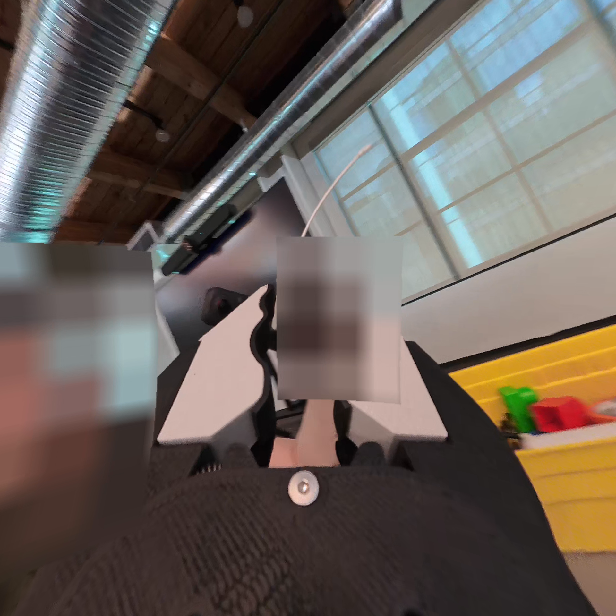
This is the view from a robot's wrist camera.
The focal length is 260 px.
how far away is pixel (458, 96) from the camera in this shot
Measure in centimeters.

Pixel (458, 96) sits about 232.0 cm away.

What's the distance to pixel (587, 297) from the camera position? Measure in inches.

It's 81.9 in away.

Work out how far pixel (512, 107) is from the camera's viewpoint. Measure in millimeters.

The camera is 2162 mm from pixel (512, 107).

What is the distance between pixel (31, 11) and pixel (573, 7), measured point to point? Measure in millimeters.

I get 3444 mm.

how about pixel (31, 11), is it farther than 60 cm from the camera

yes

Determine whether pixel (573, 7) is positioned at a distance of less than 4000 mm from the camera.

yes

